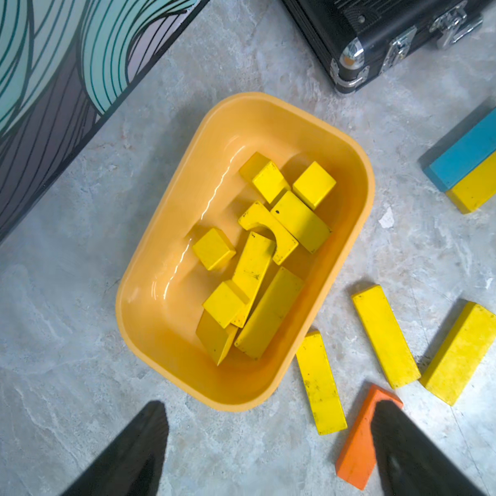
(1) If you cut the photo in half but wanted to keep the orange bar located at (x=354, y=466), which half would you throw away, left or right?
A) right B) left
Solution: B)
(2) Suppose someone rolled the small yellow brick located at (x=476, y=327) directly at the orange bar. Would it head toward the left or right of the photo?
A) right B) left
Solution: B)
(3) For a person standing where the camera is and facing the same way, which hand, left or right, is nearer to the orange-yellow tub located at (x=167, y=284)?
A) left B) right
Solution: A)
